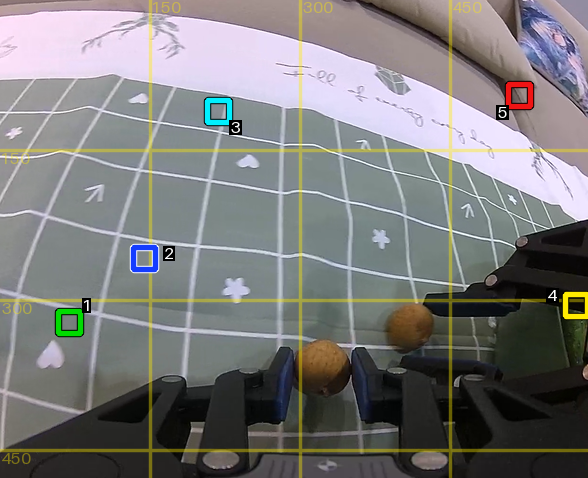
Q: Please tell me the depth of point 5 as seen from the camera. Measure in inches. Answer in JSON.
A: {"result_in": 22.6}
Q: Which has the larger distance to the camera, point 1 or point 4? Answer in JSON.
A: {"result": "point 1"}
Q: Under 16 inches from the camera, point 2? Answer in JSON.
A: {"result": true}
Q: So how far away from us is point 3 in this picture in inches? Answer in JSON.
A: {"result_in": 10.3}
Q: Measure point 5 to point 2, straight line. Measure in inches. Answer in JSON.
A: {"result_in": 28.8}
